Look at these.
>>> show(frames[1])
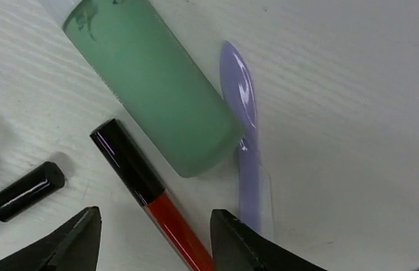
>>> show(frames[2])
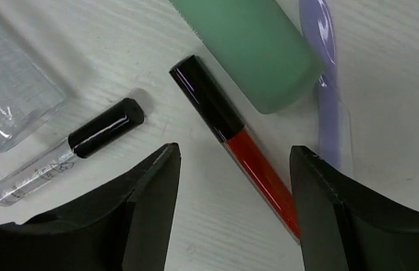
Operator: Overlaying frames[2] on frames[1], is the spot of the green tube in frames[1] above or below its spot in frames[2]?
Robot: below
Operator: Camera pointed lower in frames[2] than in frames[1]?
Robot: yes
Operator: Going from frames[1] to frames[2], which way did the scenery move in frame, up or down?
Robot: up
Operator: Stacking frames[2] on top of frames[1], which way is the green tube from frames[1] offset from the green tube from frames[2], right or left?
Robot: left
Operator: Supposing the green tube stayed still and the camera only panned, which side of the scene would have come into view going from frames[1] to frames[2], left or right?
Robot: left
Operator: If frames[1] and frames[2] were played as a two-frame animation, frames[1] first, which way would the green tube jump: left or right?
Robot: right
